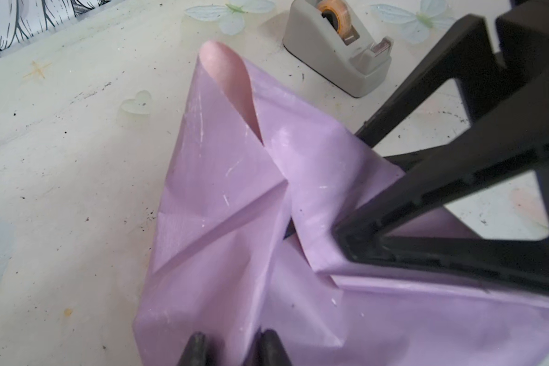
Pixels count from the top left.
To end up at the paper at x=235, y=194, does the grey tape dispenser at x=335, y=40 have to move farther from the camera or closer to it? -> closer
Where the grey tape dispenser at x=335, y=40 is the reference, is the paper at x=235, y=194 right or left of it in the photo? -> left
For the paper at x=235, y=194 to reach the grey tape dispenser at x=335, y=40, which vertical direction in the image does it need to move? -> up
